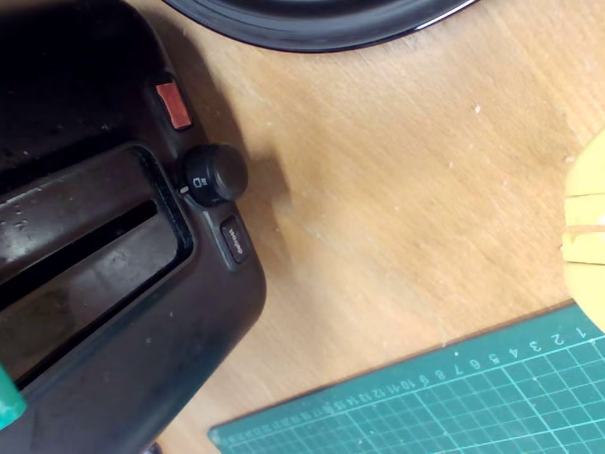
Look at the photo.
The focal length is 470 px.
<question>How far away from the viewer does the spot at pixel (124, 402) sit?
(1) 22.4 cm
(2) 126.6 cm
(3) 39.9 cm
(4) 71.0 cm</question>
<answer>(1)</answer>
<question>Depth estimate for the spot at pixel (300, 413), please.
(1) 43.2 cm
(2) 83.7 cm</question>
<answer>(1)</answer>
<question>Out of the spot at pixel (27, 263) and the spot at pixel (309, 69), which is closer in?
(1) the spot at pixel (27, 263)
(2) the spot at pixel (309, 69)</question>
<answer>(1)</answer>
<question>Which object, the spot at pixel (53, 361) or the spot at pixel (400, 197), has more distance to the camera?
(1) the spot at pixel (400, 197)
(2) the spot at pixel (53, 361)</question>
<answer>(1)</answer>
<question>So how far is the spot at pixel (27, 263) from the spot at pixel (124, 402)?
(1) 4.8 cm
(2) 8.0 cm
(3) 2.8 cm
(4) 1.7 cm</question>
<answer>(2)</answer>
